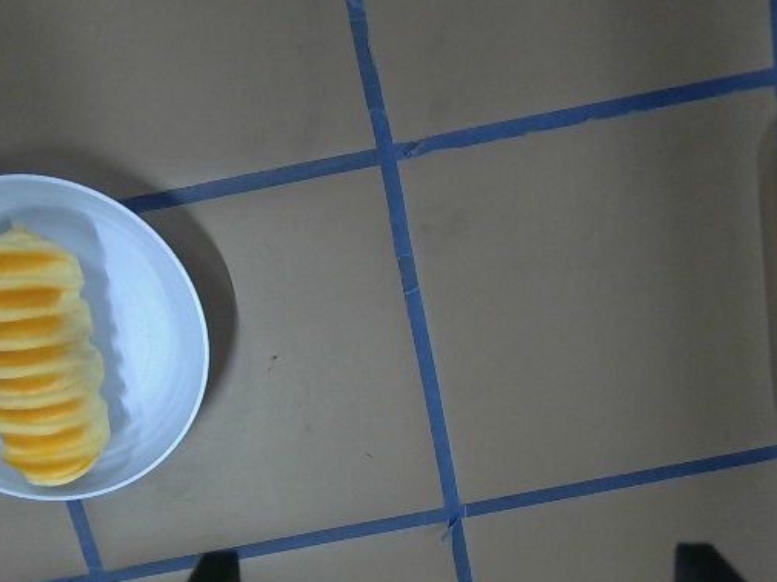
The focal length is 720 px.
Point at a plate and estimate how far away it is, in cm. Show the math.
Pixel: (148, 322)
Edges: (56, 179), (56, 499)
Apparent size = 499 - 179 = 320 px
Real size ≈ 19.9 cm
Distance from the camera = focal length * real size / apparent size = 720 * 19.9 / 320 = 44.8 cm
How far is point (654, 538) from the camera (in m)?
0.49
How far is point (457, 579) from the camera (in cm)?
49.0
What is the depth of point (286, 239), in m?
0.44
